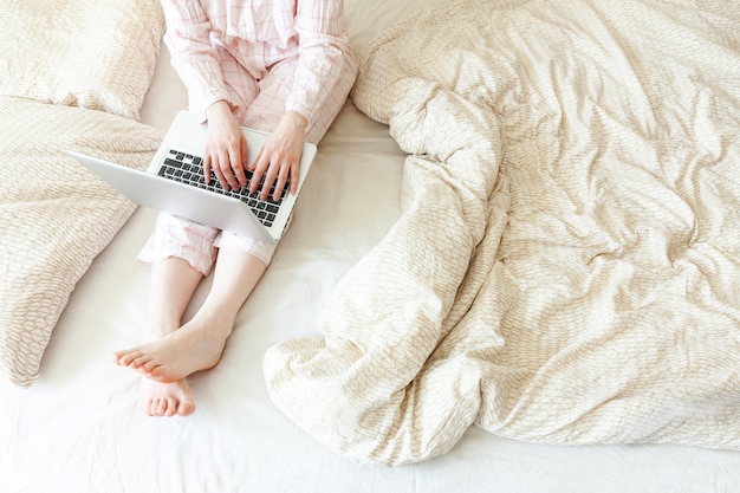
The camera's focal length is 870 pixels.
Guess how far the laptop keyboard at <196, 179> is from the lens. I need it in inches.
From the lens, the laptop keyboard at <196, 179> is about 53.8 in away.
